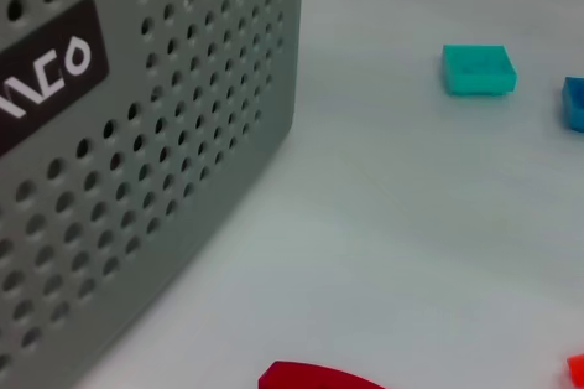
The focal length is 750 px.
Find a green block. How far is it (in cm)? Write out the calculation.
Position in the image: (475, 68)
Edge pixels: (443, 69), (514, 69)
Apparent size = 514 − 443 = 71 px
Physical size ≈ 3.4 cm
Distance from the camera = focal length × physical size ÷ apparent size = 750 × 3.4 ÷ 71 = 35.9 cm
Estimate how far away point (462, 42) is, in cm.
42.5
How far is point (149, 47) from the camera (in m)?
0.20
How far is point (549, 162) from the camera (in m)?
0.34
